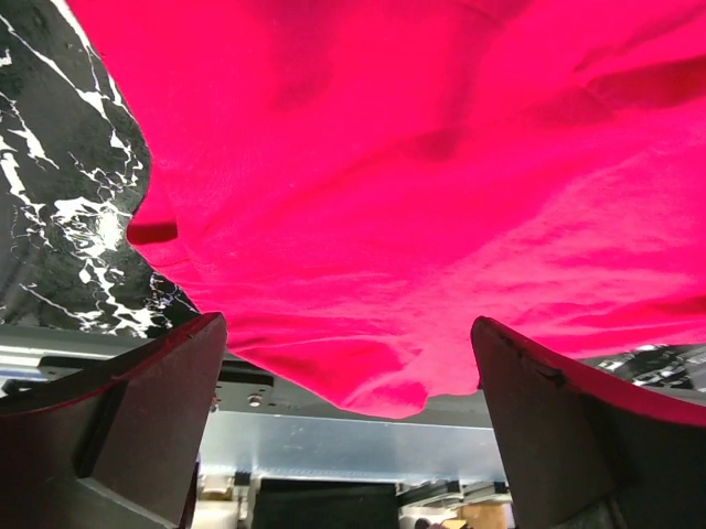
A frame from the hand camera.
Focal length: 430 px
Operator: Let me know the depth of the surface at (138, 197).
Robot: 21.2 centimeters
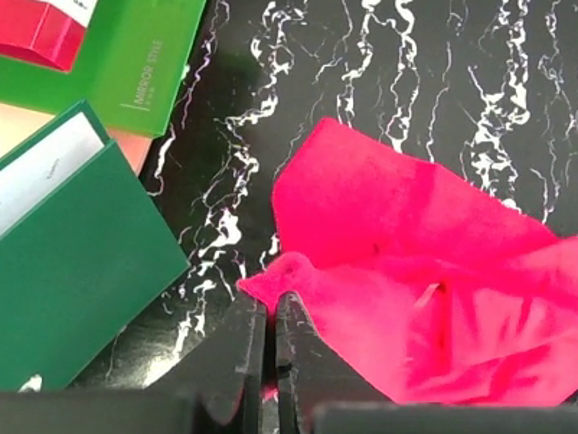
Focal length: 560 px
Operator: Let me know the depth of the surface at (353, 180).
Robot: 60.7 centimeters
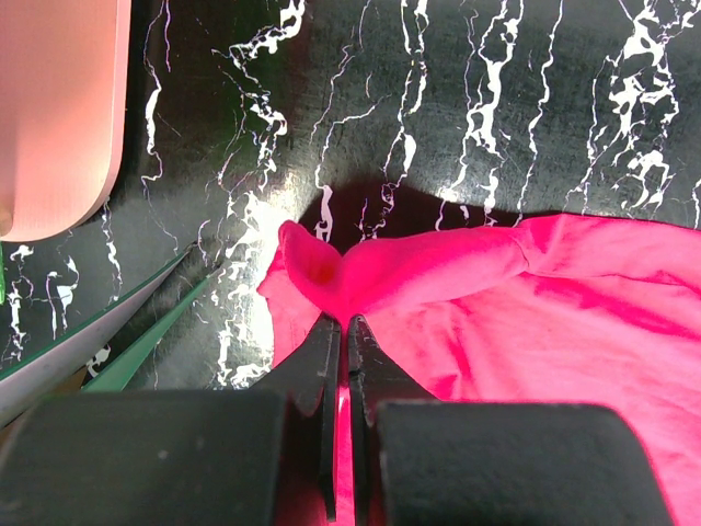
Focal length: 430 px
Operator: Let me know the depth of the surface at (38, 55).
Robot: 29.1 centimeters
